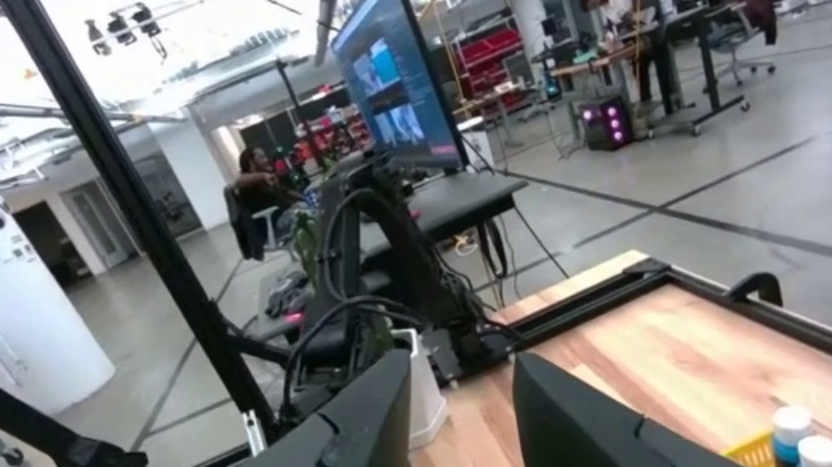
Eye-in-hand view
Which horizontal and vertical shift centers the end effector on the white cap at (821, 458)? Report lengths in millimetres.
304 millimeters right; 211 millimeters down
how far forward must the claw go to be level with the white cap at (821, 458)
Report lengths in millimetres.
230 millimeters
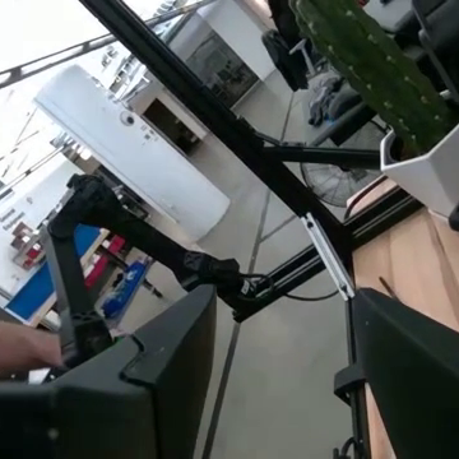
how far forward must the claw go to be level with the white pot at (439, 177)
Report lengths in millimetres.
378 millimeters
